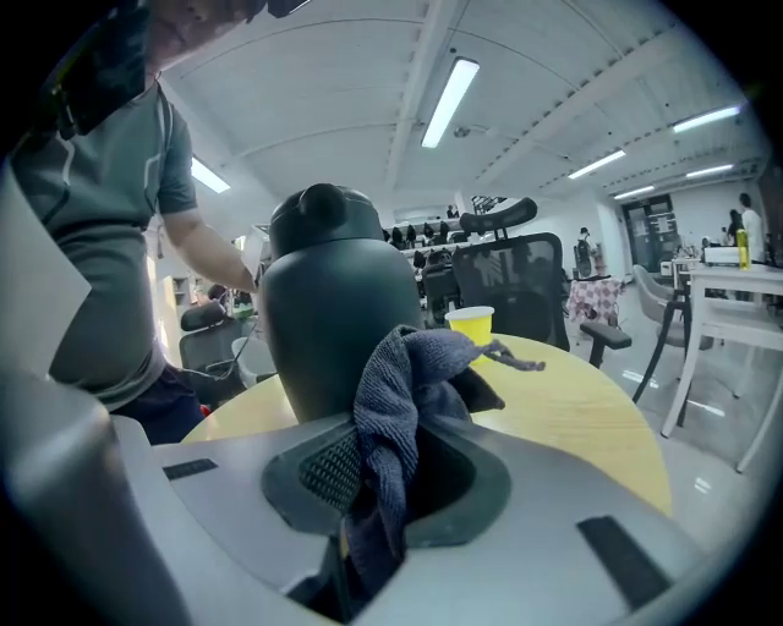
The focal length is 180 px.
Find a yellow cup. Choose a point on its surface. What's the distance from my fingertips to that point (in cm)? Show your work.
Where the fingertips would meet: at (380, 405), depth ≈ 10.7 cm
Yellow cup: at (471, 324), depth ≈ 25.0 cm
Forward = object depth - fingertip depth = 25.0 - 10.7 = 14.3 cm
Right of the fingertips ≈ 12.0 cm
Down from the fingertips ≈ -4.5 cm
Total distance = √(forward² + right² + down²) = √(14.3² + 12.0² + (-4.5)²) = 19.2 cm
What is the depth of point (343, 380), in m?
0.116
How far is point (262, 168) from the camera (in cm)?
180.1
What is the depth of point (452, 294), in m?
1.786
